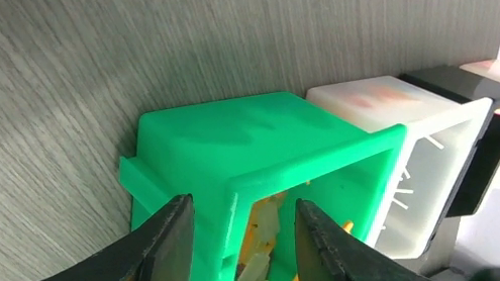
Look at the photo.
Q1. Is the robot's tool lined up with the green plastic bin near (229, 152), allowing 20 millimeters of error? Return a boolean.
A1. true

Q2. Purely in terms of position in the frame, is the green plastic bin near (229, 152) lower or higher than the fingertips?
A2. higher

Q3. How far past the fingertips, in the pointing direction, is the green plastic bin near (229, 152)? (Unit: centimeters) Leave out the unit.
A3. 2.7

